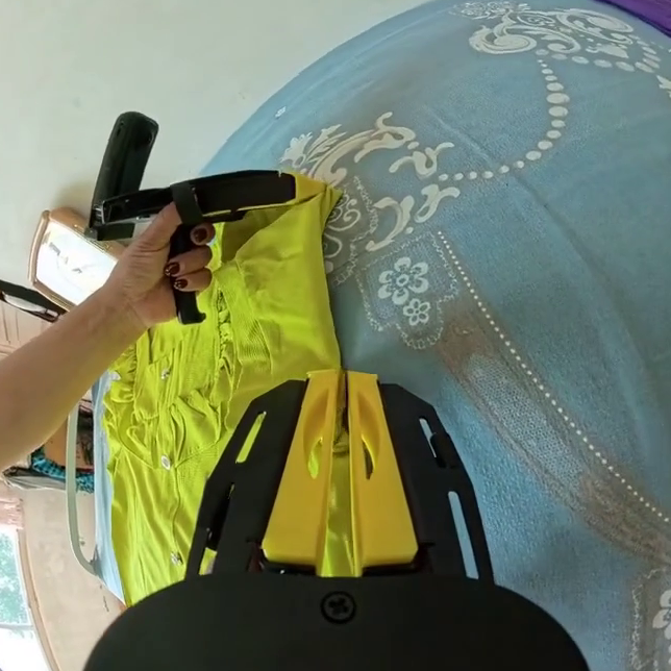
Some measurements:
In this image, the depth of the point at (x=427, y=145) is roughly 21.3 centimetres.
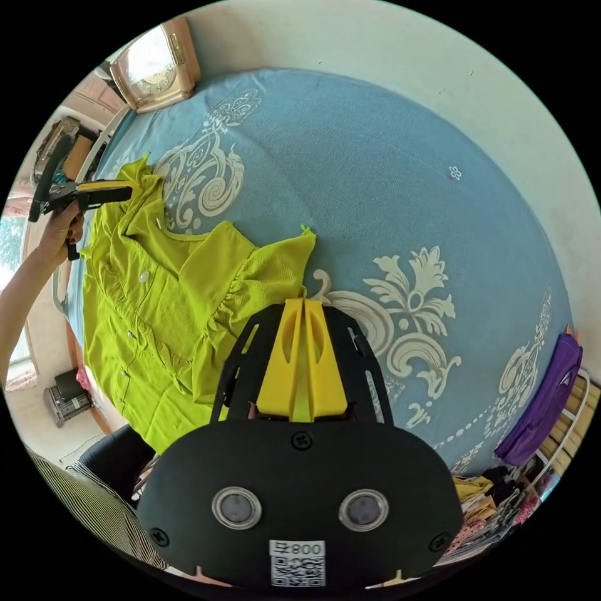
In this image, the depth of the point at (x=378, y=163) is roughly 16.0 centimetres.
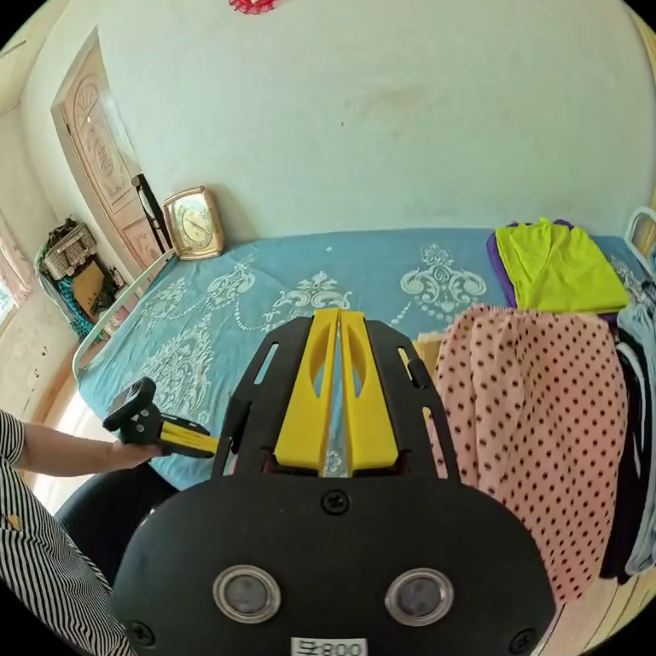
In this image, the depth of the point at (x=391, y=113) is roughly 52.6 centimetres.
